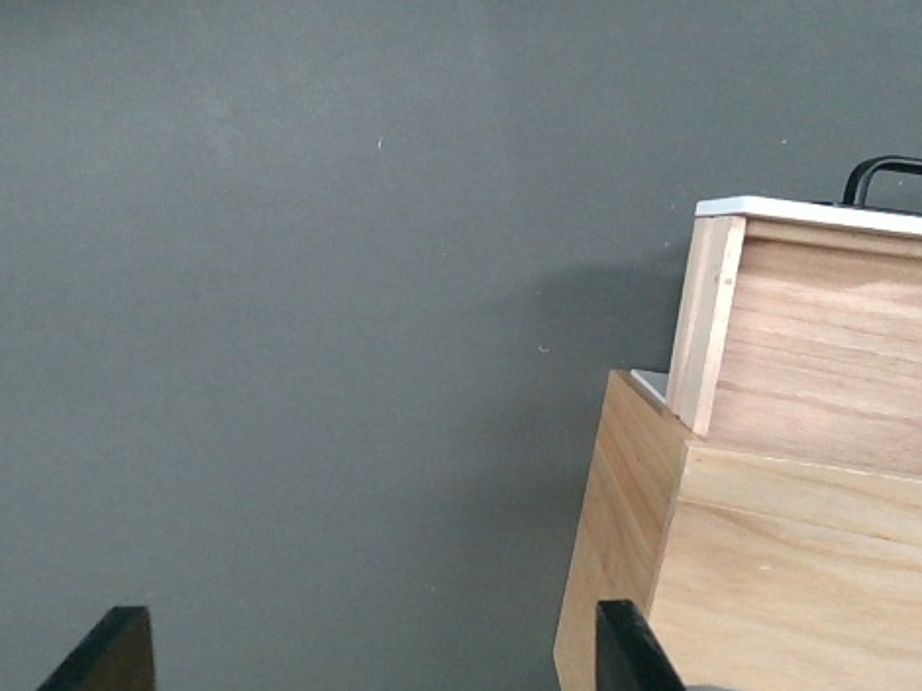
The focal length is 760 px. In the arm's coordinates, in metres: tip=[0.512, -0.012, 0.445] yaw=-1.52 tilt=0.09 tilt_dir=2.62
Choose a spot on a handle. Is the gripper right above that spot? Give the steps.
Handle: at (911, 165)
Where the gripper would land: (441, 349)
Offset right in the picture ≈ 0.272 m
Offset up in the picture ≈ 0.122 m
Picture right, in the arm's axes = (cos(yaw), sin(yaw)) = (cos(-1.52), sin(-1.52)) = (0.051, -0.999)
Picture up, in the arm's axes = (-sin(yaw), cos(yaw)) = (0.999, 0.051)
Move = offset right × picture right + offset up × picture up = 0.272 × (0.051, -0.999) + 0.122 × (0.999, 0.051) = (0.136, -0.266) m
Goal = tip + move = (0.512, -0.012) + (0.136, -0.266) = (0.648, -0.278) m
Length of the move = √(0.136² + (-0.266)²) = 0.299 m
Lined up (within 0.02 m)? 0.299 ≥ 0.02, so no
